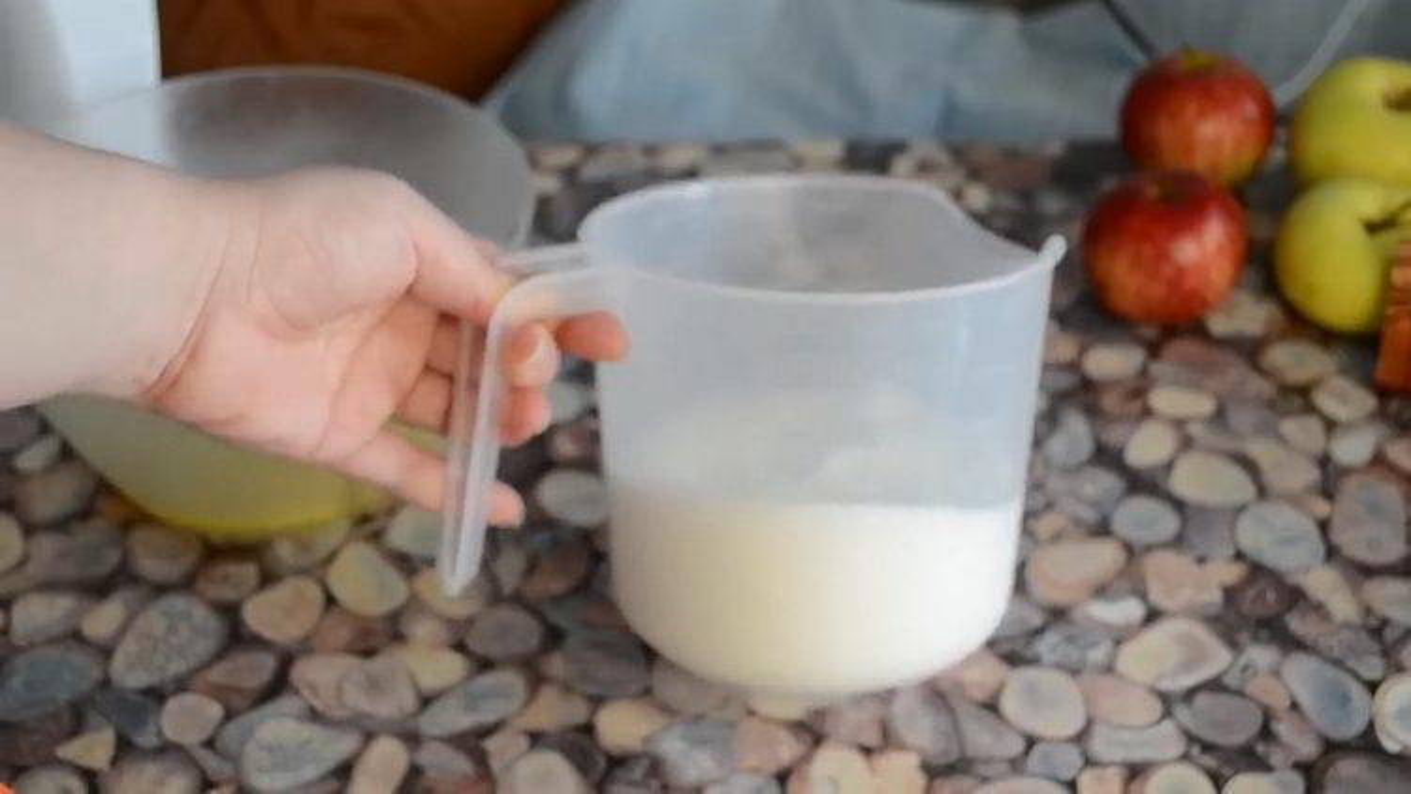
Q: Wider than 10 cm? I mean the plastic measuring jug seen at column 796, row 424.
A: Yes.
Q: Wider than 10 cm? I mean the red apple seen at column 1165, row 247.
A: No.
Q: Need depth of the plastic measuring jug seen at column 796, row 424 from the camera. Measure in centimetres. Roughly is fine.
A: 85 cm.
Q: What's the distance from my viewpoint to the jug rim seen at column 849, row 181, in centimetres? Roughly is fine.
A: 90 cm.
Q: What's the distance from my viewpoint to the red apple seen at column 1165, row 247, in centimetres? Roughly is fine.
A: 109 cm.
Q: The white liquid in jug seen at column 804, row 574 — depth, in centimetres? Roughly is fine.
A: 85 cm.
